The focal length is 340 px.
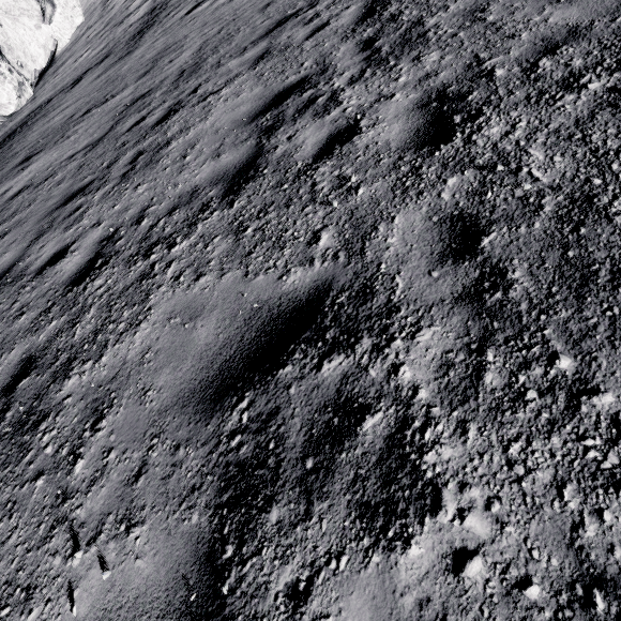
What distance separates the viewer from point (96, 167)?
6.47m

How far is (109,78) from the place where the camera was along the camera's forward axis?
12033 millimetres

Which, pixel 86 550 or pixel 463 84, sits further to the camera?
pixel 463 84

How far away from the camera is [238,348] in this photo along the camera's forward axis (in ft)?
7.96

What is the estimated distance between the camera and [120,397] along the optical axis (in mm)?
2623

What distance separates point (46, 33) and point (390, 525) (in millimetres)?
32880

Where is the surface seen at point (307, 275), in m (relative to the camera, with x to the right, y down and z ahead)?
(-0.02, -0.26, 2.56)

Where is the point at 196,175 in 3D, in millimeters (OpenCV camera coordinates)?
(-1484, -1771, 4444)

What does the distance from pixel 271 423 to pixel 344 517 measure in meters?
0.63

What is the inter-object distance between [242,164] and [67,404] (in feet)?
9.98

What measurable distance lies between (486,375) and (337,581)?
1.13 m

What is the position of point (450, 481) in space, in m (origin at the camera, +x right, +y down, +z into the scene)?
(0.61, 0.74, 1.49)

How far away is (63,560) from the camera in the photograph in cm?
205

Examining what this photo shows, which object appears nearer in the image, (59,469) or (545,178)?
(545,178)

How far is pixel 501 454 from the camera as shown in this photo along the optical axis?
4.83 ft

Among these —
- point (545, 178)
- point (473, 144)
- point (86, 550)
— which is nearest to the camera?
point (86, 550)

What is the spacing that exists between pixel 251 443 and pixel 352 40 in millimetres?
5818

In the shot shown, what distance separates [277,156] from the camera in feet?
12.6

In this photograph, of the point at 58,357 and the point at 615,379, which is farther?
the point at 58,357

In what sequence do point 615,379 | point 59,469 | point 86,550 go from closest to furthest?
point 615,379 < point 86,550 < point 59,469

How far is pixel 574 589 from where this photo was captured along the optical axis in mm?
1181

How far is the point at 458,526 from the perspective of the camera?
140cm

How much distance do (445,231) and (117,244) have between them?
379 centimetres
